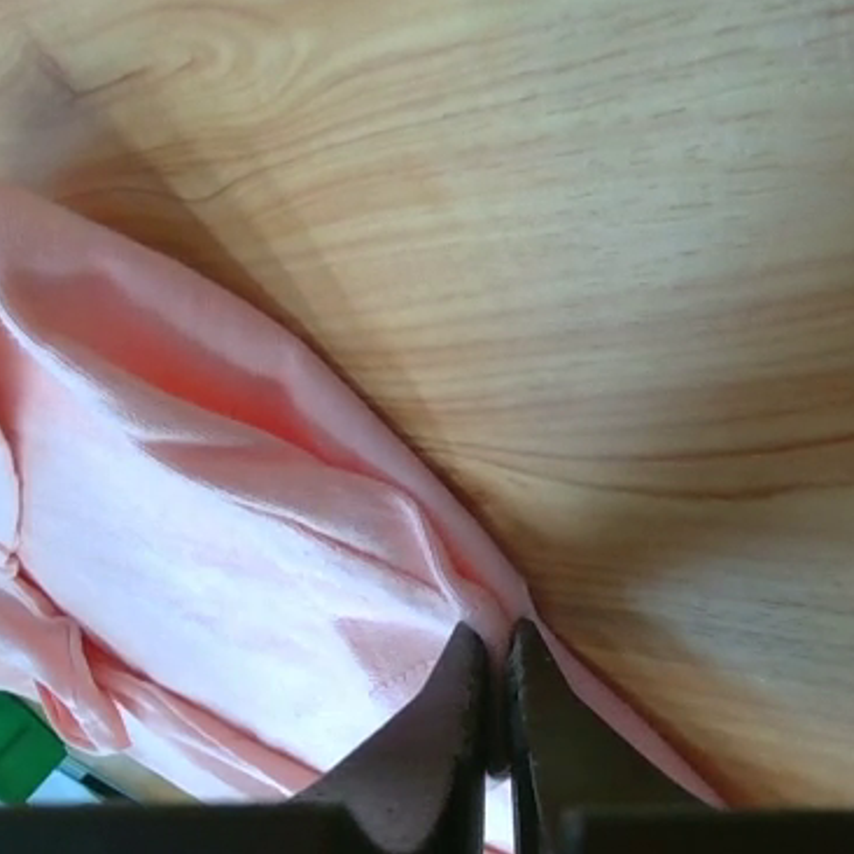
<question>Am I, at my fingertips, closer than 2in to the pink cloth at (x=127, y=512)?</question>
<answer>no</answer>
